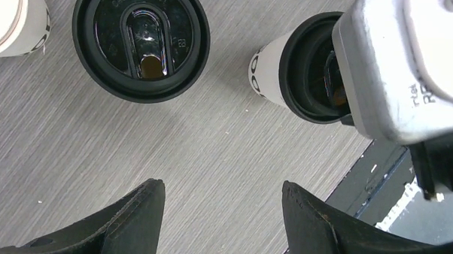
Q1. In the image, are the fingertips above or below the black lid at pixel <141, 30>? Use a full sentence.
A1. In the image, the fingertips are below the black lid at pixel <141, 30>.

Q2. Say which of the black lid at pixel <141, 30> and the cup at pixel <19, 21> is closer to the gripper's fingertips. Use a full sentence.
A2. Of the black lid at pixel <141, 30> and the cup at pixel <19, 21>, the one the claw is nearest to is the black lid.

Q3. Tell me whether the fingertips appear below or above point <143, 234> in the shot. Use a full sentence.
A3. The fingertips appear above point <143, 234> in the shot.

